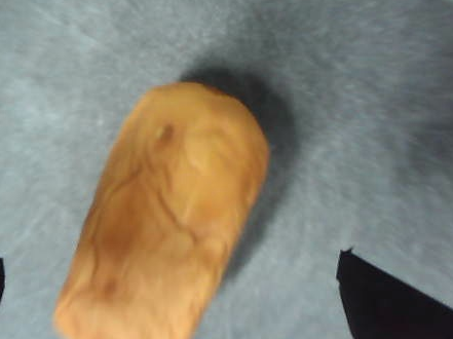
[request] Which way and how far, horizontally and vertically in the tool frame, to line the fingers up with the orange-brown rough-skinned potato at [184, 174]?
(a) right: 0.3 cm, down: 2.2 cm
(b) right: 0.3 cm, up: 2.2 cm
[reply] b
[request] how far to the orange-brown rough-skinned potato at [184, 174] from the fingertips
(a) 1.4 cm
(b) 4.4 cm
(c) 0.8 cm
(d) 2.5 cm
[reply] d
